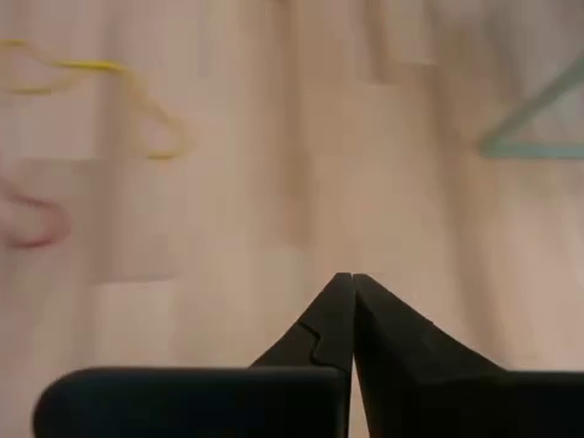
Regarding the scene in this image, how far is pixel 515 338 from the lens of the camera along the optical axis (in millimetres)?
283

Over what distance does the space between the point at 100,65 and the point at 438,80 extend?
0.27 meters

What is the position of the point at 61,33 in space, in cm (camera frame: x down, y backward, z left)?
(-12.7, -27.9, 15.7)

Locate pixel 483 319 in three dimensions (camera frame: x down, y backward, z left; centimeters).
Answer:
(7.5, -28.2, -14.3)

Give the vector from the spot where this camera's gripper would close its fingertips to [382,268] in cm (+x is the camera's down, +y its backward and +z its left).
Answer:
(1.6, -17.0, -4.7)

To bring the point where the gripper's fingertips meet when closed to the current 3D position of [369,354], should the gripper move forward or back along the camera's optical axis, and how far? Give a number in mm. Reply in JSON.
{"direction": "back", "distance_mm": 31}

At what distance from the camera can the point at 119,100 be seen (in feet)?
0.90

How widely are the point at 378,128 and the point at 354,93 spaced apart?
0.04 metres

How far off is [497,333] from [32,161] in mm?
335

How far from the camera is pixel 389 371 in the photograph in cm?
6.3

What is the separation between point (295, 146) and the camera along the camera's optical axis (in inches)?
11.51

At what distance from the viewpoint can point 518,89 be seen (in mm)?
366

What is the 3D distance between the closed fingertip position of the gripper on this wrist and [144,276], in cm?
17.2

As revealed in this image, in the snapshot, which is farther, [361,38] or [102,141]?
[361,38]

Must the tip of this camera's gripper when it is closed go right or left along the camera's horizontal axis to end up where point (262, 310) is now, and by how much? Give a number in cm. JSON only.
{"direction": "left", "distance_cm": 3.7}

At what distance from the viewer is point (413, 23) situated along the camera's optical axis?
0.36 meters

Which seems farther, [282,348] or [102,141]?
[102,141]

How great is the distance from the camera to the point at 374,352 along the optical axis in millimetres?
74

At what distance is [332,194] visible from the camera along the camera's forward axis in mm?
287

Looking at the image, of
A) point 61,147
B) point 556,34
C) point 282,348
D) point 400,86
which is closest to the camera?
point 282,348

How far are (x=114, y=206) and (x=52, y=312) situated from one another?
0.225ft

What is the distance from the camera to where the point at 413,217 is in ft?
0.97

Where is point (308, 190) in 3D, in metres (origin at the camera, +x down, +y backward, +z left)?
(-0.021, -0.284, -0.013)

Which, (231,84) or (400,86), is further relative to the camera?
(400,86)

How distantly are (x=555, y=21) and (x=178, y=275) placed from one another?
0.47 m

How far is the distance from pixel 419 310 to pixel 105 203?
220 millimetres

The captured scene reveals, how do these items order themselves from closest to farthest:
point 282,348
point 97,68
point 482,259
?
point 282,348 < point 97,68 < point 482,259
